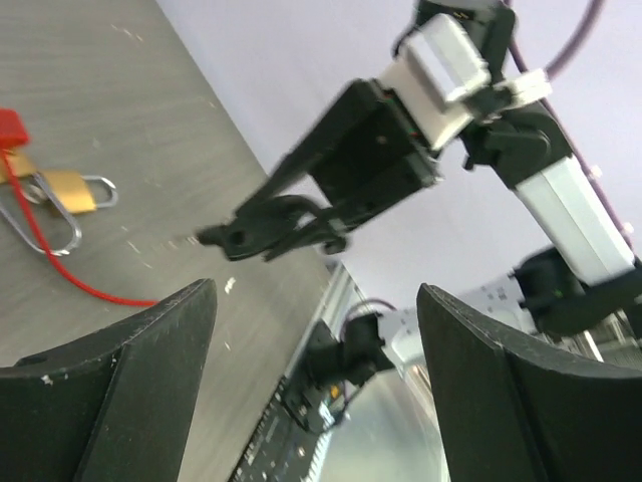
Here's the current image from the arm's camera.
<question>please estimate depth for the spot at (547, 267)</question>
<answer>18.5 inches</answer>
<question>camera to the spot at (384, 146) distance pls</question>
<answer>10.2 inches</answer>
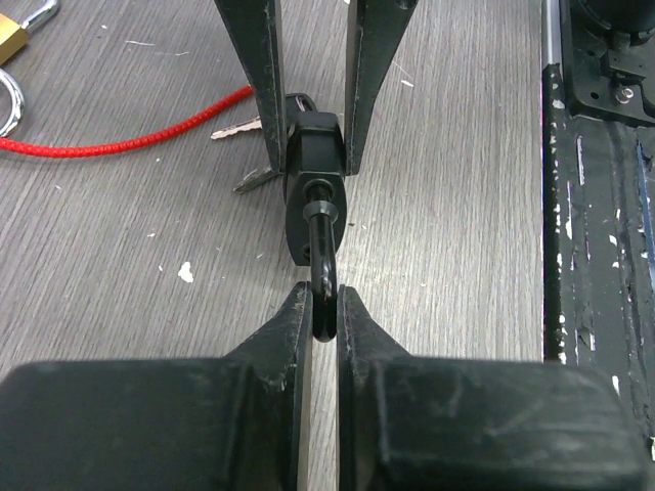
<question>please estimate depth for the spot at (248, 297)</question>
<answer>7.9 inches</answer>
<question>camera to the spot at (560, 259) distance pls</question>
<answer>9.2 inches</answer>
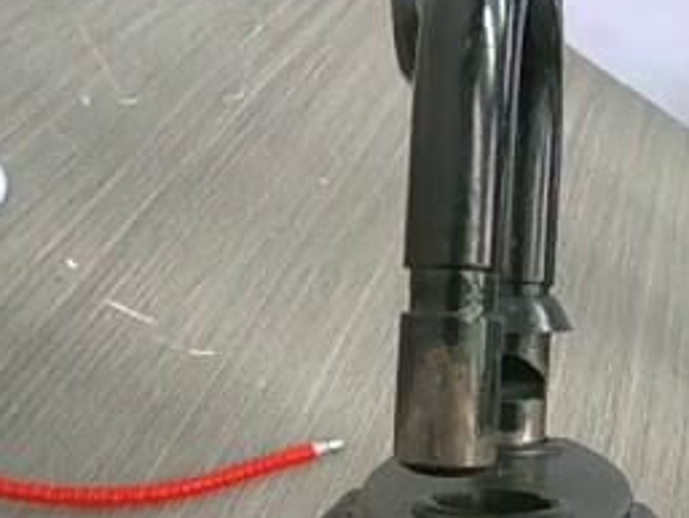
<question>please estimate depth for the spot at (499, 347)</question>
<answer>3.8 inches</answer>
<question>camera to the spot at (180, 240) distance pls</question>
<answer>15.6 inches</answer>
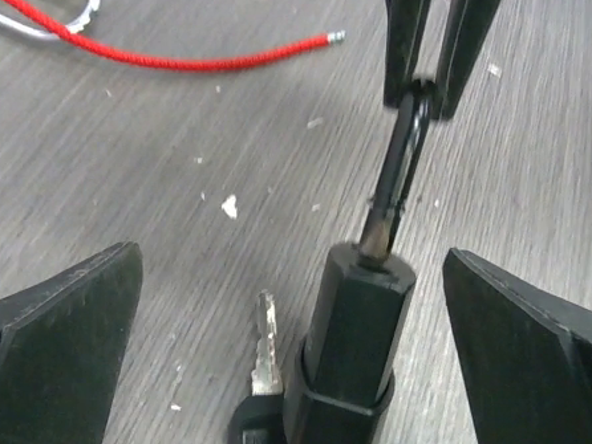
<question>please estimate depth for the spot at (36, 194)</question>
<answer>8.3 inches</answer>
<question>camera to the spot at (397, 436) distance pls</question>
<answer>7.5 inches</answer>
